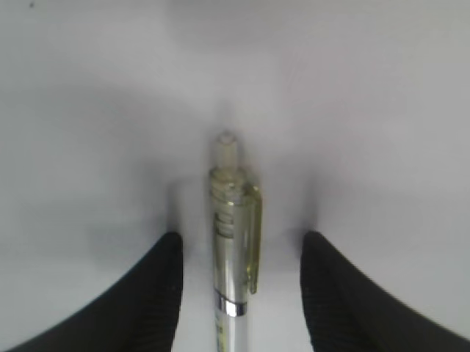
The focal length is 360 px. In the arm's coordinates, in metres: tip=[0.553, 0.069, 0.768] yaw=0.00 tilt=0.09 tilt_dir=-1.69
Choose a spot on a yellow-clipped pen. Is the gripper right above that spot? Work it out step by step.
Yellow-clipped pen: at (235, 220)
Spot straight below the gripper: (242, 259)
Gap right in the picture ≈ -0.002 m
Gap up in the picture ≈ 0.020 m
Picture right, in the arm's axes = (cos(yaw), sin(yaw)) = (cos(0.00), sin(0.00)) = (1.000, 0.000)
Picture up, in the arm's axes = (-sin(yaw), cos(yaw)) = (0.000, 1.000)
Move = gap right × picture right + gap up × picture up = -0.002 × (1.000, 0.000) + 0.020 × (0.000, 1.000) = (-0.002, 0.020) m
Goal = tip + move = (0.553, 0.069) + (-0.002, 0.020) = (0.551, 0.089) m
Length of the move = √((-0.002)² + 0.020²) = 0.02010 m
Lined up (within 0.02 m)? 0.02010 ≥ 0.02, so no
